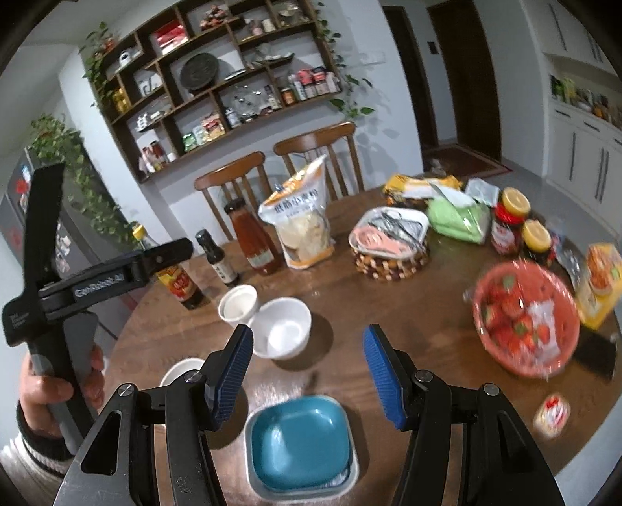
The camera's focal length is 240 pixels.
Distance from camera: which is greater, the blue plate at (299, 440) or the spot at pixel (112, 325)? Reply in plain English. Given the blue plate at (299, 440) and the spot at pixel (112, 325), the farther one from the lens is the spot at pixel (112, 325).
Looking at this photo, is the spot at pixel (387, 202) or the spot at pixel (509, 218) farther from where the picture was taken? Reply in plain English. Of the spot at pixel (387, 202) and the spot at pixel (509, 218), the more distant from the viewpoint is the spot at pixel (387, 202).
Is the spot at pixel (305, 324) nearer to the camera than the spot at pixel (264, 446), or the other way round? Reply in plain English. When the spot at pixel (264, 446) and the spot at pixel (305, 324) are compared by distance to the camera, the closer is the spot at pixel (264, 446).
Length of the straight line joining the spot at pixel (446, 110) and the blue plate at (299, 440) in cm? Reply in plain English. distance from the spot at pixel (446, 110) to the blue plate at (299, 440) is roughly 333.5cm
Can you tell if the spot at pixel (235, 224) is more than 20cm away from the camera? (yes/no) Yes.
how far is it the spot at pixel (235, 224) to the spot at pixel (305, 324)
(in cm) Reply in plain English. Straight-line distance, the spot at pixel (235, 224) to the spot at pixel (305, 324): 24.0cm.
